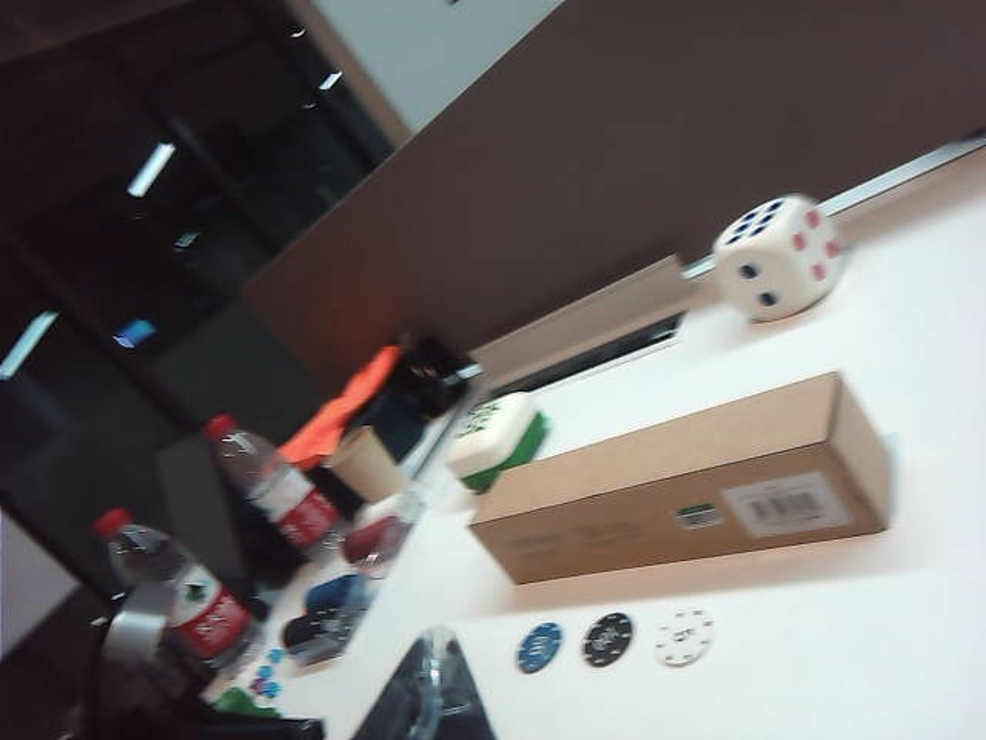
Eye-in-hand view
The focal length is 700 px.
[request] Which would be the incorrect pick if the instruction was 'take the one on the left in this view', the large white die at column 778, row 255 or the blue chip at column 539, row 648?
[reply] the large white die
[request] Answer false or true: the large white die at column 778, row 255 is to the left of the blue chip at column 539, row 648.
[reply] false
